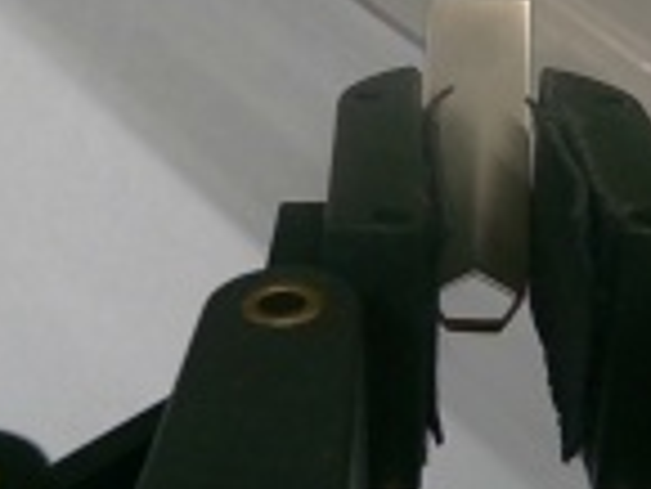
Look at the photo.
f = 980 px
the spot at [635, 172] z-depth: 8.5 centimeters
depth at the spot at [415, 235]: 7.7 centimeters
the spot at [271, 217] camera distance: 24.0 centimeters
